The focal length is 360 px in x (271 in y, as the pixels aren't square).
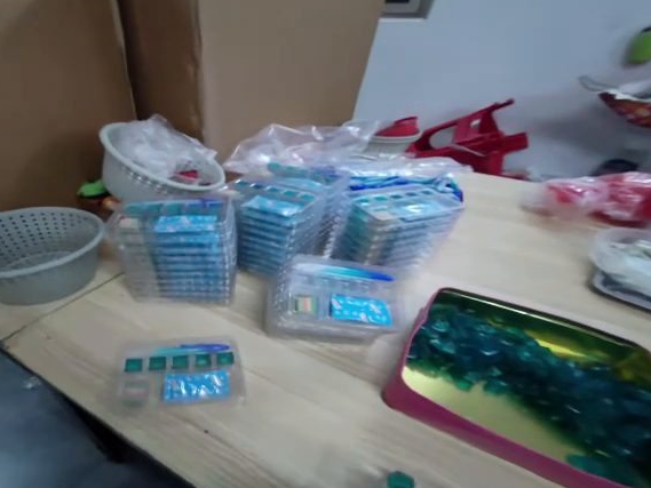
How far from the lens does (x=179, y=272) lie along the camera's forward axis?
454mm

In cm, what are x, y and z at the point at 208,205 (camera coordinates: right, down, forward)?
(-15.5, -6.8, 45.2)

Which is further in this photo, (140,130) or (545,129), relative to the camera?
(545,129)

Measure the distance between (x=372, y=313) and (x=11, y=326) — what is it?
503mm

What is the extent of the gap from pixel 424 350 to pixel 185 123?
0.68 metres

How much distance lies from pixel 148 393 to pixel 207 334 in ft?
0.41

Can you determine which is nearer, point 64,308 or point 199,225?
point 199,225

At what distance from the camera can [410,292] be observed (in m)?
0.65

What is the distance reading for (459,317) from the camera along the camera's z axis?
568 mm

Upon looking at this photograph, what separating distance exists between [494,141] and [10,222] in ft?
5.86

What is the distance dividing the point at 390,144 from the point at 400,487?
41.22 inches

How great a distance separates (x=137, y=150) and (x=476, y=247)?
0.70 m

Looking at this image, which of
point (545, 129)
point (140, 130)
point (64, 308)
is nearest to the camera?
point (64, 308)

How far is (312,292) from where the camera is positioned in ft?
1.45

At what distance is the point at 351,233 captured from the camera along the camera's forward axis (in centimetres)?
57.7

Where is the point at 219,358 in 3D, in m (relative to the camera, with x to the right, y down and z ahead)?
(-0.133, 0.191, 0.421)

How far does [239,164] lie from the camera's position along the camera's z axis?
75.3 cm

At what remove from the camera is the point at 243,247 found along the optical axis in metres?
0.56

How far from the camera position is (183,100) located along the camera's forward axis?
653 mm

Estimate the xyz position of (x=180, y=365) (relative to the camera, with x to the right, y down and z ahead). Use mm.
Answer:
(-176, 197, 399)

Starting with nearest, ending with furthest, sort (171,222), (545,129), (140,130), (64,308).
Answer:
(171,222) → (64,308) → (140,130) → (545,129)

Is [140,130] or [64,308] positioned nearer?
[64,308]

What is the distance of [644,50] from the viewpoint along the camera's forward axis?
168.5 centimetres
